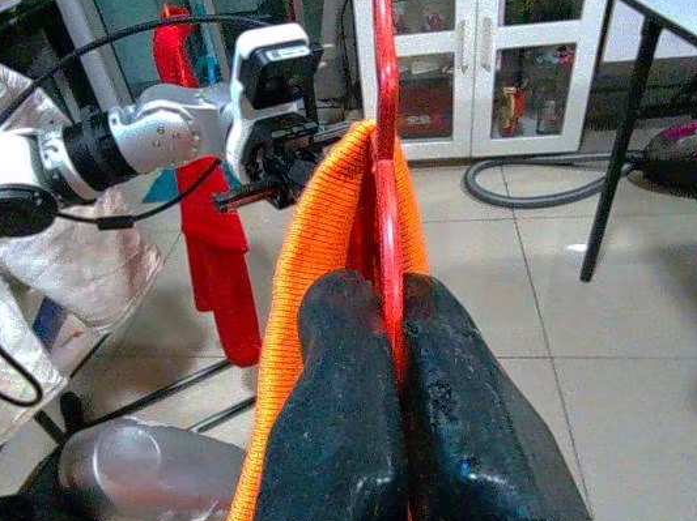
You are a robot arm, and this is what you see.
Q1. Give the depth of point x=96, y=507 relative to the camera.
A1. 44.6 cm

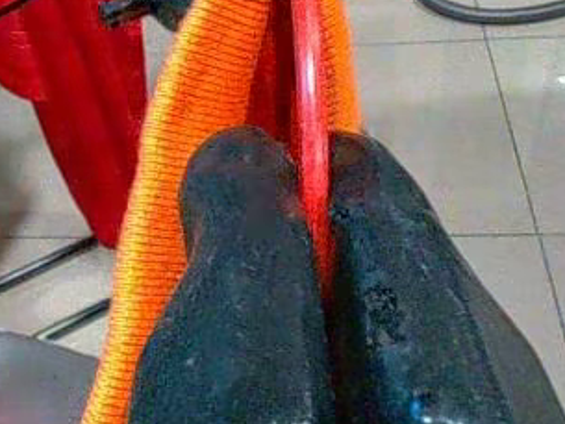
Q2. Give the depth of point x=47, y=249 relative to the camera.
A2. 128.2 cm

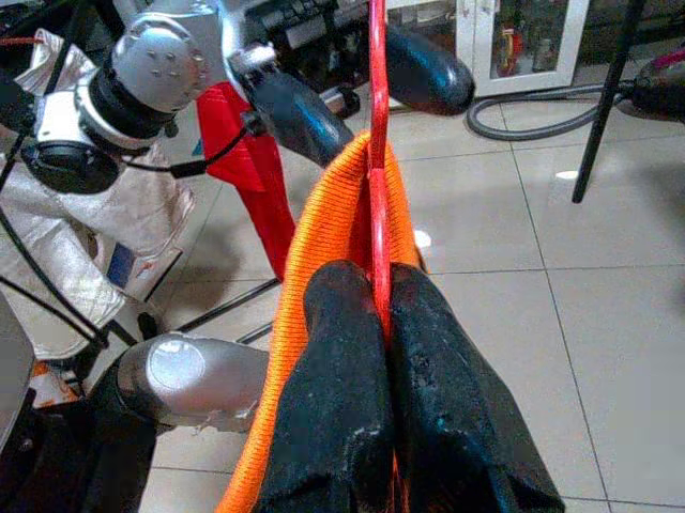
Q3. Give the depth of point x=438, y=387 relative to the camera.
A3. 6.0 cm

